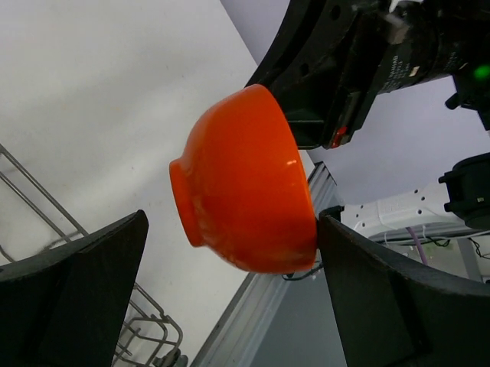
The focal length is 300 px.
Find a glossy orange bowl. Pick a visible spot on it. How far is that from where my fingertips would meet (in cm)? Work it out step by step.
Where the fingertips would meet: at (231, 221), depth ≈ 14.9 cm
Glossy orange bowl: at (242, 196), depth ≈ 13.4 cm
Ahead = object depth - fingertip depth = 13.4 - 14.9 = -1.5 cm
Right of the fingertips ≈ 0.5 cm
Down from the fingertips ≈ -1.3 cm
Distance = √(ahead² + right² + down²) = √((-1.5)² + 0.5² + (-1.3)²) = 2.0 cm
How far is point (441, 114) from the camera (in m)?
0.673
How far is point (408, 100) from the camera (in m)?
0.691
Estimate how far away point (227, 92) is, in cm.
66.5
